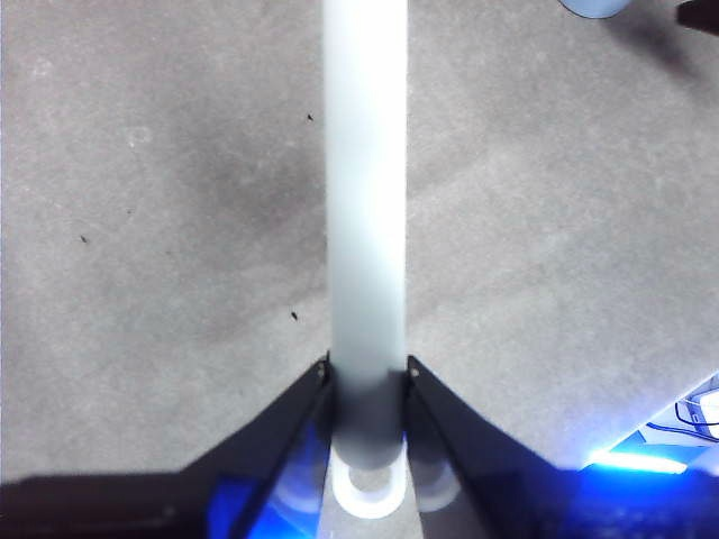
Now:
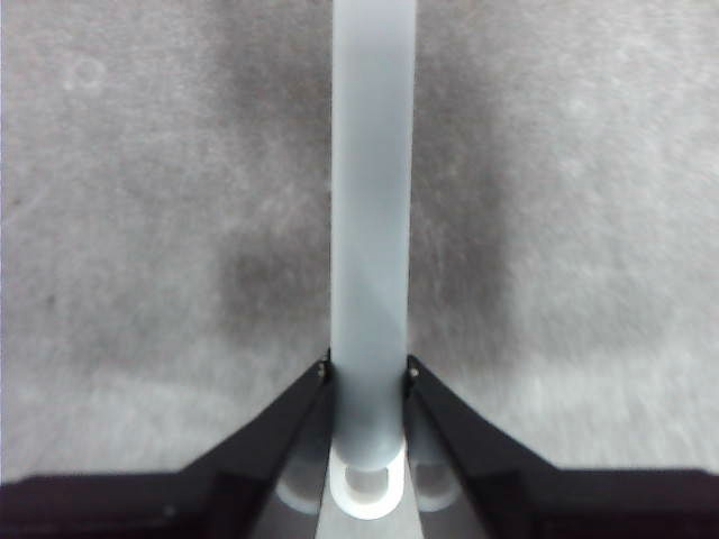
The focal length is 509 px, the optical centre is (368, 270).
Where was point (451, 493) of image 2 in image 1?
on the gripper
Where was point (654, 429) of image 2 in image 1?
[503, 198]
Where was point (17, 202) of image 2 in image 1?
[128, 213]
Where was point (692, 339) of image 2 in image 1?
[504, 148]
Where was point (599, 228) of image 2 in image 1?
[435, 113]
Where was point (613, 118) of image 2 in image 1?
[419, 57]
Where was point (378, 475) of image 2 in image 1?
moved
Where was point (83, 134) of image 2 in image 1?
[148, 166]
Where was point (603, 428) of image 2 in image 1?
[478, 208]
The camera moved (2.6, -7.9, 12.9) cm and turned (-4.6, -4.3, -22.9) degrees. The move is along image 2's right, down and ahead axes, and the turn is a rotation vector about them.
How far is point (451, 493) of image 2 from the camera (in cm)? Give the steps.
Same point in image 1: it moves with the camera, so can't triangulate
Depth ≈ 8.7 cm
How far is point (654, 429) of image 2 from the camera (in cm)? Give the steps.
Same point in image 1: (503, 198)
Lens distortion: small
Corrected for the turn = (503, 198) rotated by (4.6, 4.3, 22.9) degrees = (572, 223)
Parallax in y = 223 - 429 = -206 px
Pixels from centre = 223 - 270 = -47 px
Depth = (focal length · move down - pixels from centre · move ahead) / parallax = (509 · (-7.9) - (-47) · 12.9) / (-206) = (-4021.1 - (-606.3)) / (-206) = -3414.8 / (-206) = 16.6 cm
